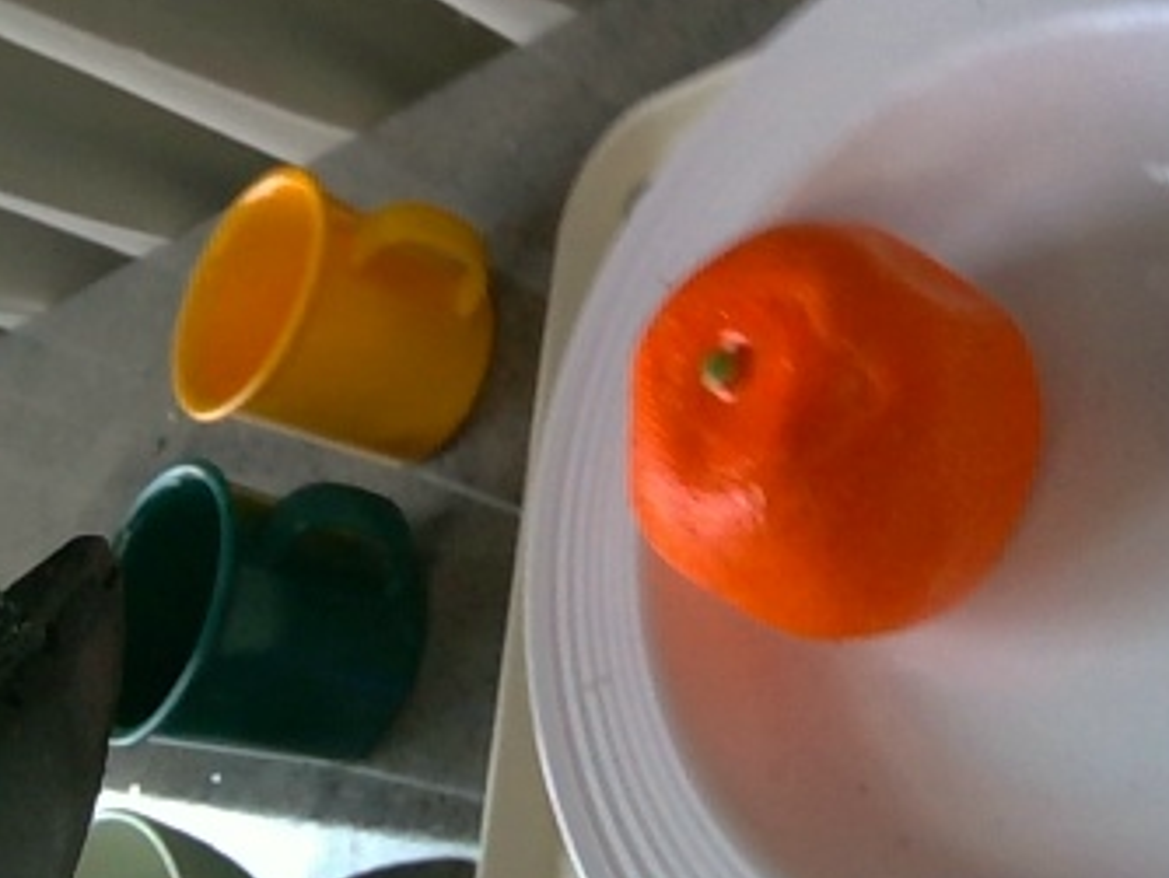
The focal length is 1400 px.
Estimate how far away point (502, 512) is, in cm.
39.0
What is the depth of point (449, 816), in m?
0.35
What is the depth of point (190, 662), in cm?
34.3
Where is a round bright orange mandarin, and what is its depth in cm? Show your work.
Position in the image: (838, 411)
Edge pixels: (653, 324), (1010, 538)
Apparent size = √((1010 − 653)² + (538 − 324)²) = 416 px
Physical size ≈ 7.2 cm
Distance = focal length × physical size / apparent size = 1400 × 7.2 / 416 = 24.2 cm
